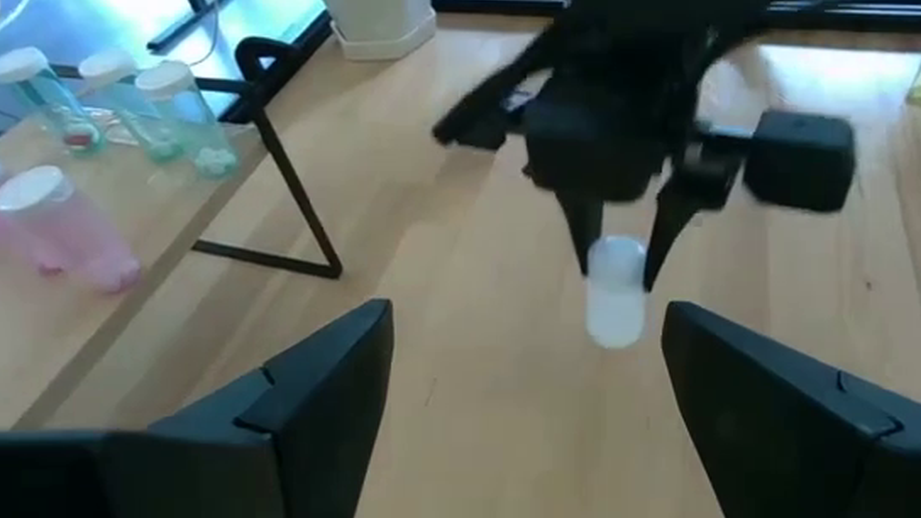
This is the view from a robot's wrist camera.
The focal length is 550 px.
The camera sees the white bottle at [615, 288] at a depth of 12.1 inches.
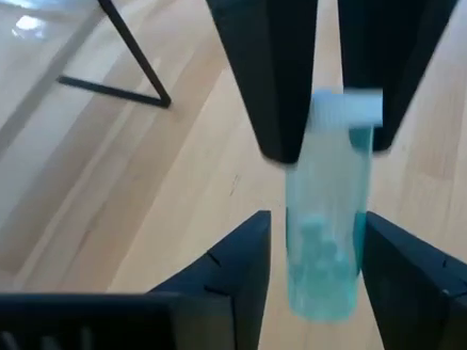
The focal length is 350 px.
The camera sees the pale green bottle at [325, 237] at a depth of 3.7 inches.
